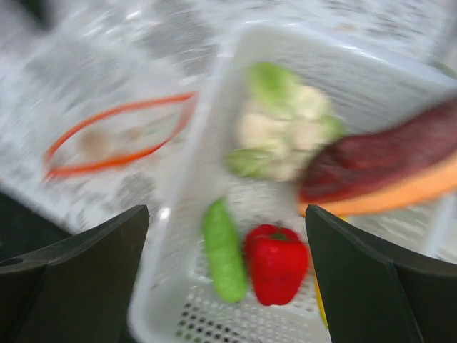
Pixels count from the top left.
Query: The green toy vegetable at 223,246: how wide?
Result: About 4.1 cm across.
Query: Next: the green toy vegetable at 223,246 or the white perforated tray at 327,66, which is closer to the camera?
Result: The white perforated tray, it seems.
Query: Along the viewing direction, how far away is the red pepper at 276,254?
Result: 30.0 cm, roughly.
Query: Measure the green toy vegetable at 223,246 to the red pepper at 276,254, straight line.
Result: roughly 6.4 cm
